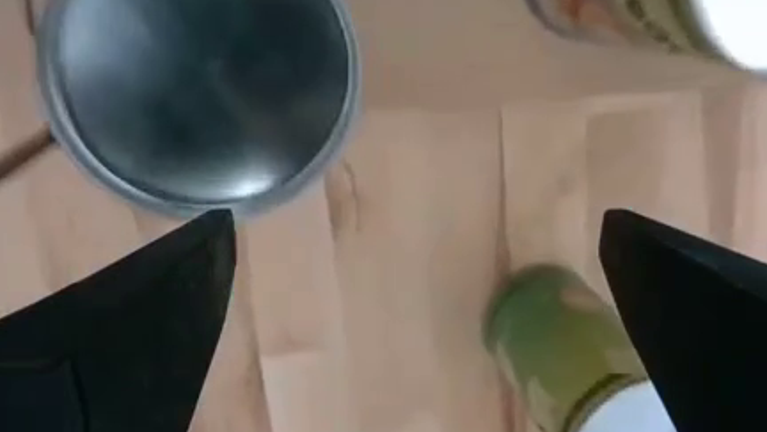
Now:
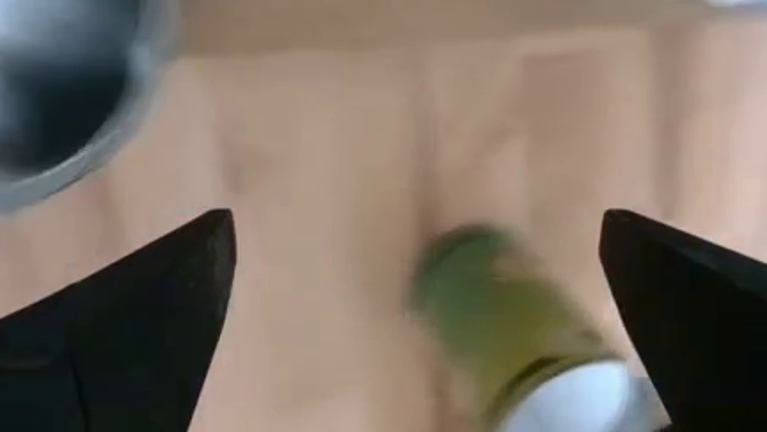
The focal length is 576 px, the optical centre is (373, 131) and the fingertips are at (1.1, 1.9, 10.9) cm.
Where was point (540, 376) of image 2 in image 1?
[599, 397]
